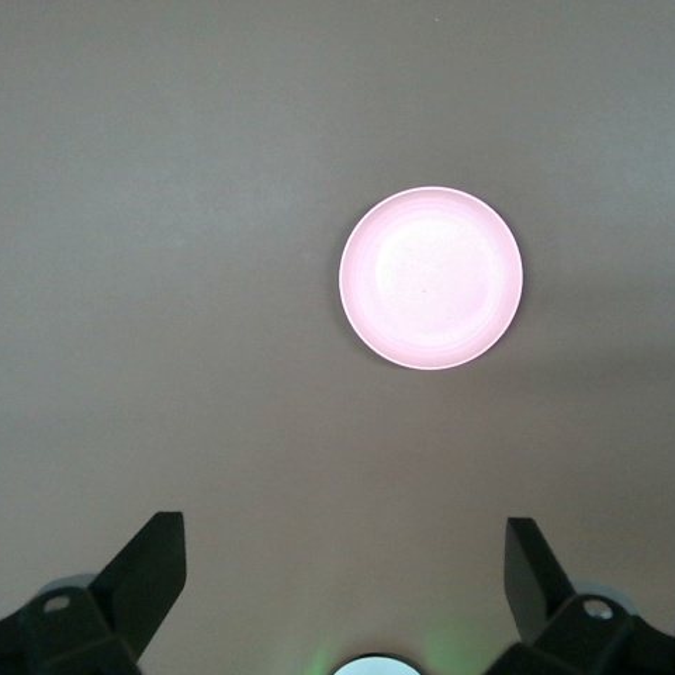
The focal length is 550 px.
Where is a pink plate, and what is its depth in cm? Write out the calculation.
Pixel: (429, 281)
Opposite edges: (366, 342), (495, 213)
Apparent size = sqrt((495 - 366)**2 + (342 - 213)**2) = 182 px
Physical size ~ 19.7 cm
Distance = focal length * physical size / apparent size = 550 * 19.7 / 182 = 59.5 cm
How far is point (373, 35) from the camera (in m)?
0.571
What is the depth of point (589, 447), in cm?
64.6
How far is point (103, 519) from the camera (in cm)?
68.5
